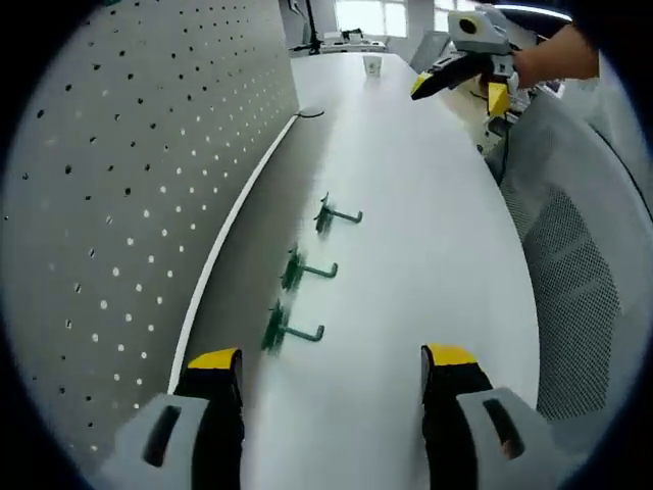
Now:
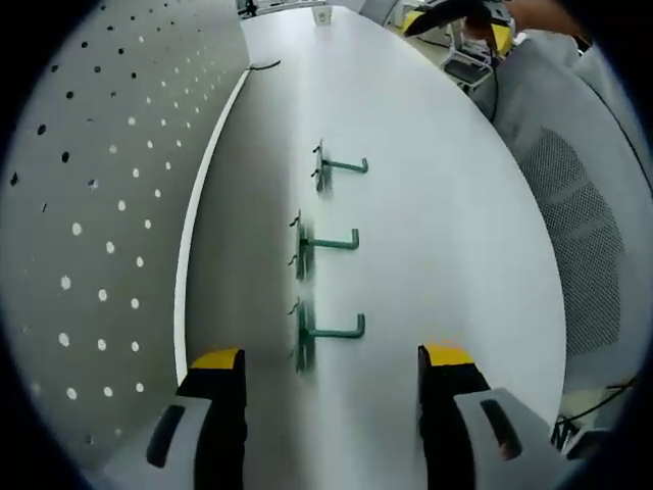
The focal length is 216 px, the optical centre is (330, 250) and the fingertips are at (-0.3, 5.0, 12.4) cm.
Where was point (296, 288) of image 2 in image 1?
[280, 294]
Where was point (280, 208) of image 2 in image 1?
[286, 237]
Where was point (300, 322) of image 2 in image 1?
[273, 317]
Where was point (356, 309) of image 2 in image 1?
[320, 321]
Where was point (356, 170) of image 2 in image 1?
[351, 220]
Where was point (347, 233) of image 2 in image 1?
[329, 265]
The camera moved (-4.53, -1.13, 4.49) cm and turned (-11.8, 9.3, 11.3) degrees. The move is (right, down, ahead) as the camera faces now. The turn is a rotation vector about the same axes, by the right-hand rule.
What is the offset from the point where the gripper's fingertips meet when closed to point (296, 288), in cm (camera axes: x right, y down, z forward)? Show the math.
In image 1: (280, 294)
Lens distortion: small
Without the rotation = (280, 294) rotated by (11.8, -9.3, -11.3) degrees = (249, 263)
Shift in x = 249 - 296 = -47 px
Pixels from centre = 249 - 330 = -81 px
Depth = (focal length · move right - pixels from centre · move ahead) / shift = (216 · (-4.53) - (-81) · 4.49) / (-47) = (-978.48 - (-363.69)) / (-47) = -614.79 / (-47) = 13.1 cm
Right of the camera = (x - centre x) · depth / focal length = (296 - 330) · 13.1 / 216 = -2.1 cm
Down from the camera = (y - centre y) · depth / focal length = (288 - 250) · 13.1 / 216 = 2.3 cm
From the fingertips = (right, down, depth) - fingertips = (-2.1, 2.3, 13.1) - (-0.3, 5.0, 12.4) = (-1.8, -2.7, 0.7) cm
Between the fingers? no
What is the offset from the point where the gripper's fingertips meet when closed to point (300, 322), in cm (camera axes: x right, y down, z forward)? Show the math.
In image 1: (273, 317)
Lens distortion: small
Without the rotation = (273, 317) rotated by (11.8, -9.3, -11.3) degrees = (248, 286)
Shift in x = 248 - 300 = -52 px
Pixels from centre = 248 - 330 = -82 px
Depth = (focal length · move right - pixels from centre · move ahead) / shift = (216 · (-4.53) - (-82) · 4.49) / (-52) = (-978.48 - (-368.18)) / (-52) = -610.3 / (-52) = 11.7 cm
Right of the camera ≈ -1.7 cm
Down from the camera ≈ 4.1 cm
From the fingertips = (right, down, depth) - fingertips = (-1.7, 4.1, 11.7) - (-0.3, 5.0, 12.4) = (-1.4, -0.9, -0.7) cm
Between the fingers? yes
